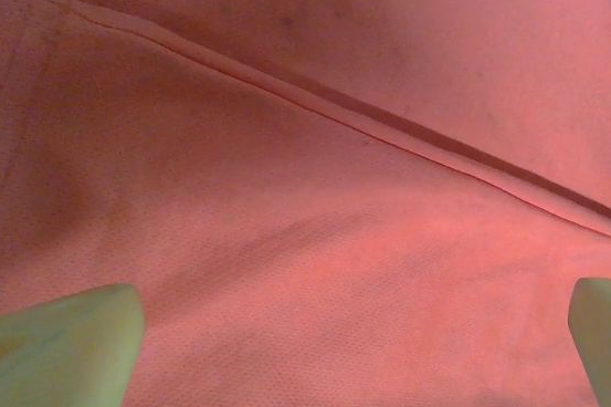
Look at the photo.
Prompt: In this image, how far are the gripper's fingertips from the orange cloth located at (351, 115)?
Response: That's about 7.4 cm.

